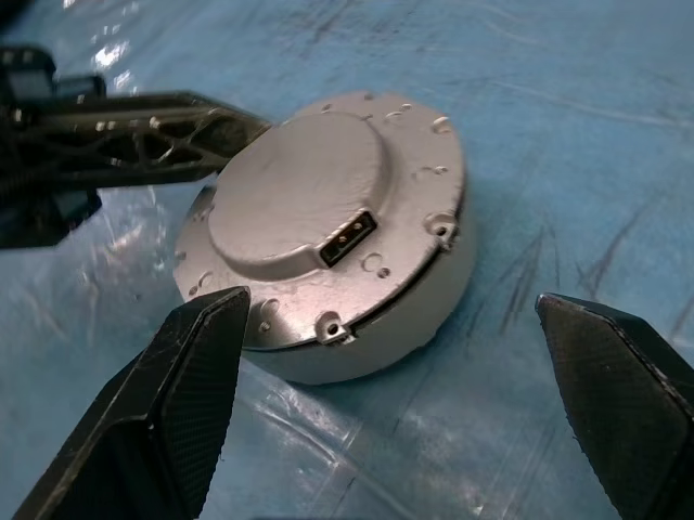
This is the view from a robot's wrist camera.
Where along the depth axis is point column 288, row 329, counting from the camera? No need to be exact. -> Somewhere near 10 cm.
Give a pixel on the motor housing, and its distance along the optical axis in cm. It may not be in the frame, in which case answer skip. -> column 374, row 343, 10 cm
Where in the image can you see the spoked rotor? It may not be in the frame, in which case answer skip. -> skip
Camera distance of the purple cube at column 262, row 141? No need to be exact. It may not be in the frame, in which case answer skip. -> skip
